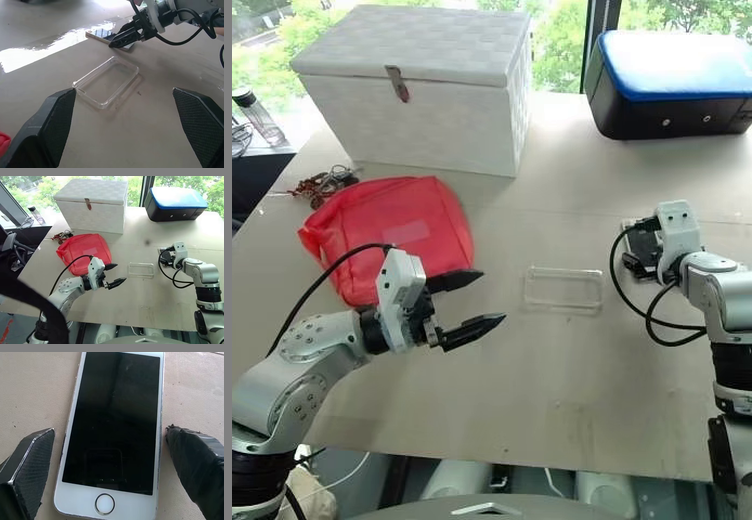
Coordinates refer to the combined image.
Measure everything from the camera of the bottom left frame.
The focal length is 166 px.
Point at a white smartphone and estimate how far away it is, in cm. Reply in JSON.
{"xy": [115, 424], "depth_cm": 10.2}
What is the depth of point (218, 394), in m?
0.12
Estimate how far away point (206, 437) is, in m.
0.07
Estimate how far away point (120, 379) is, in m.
0.11
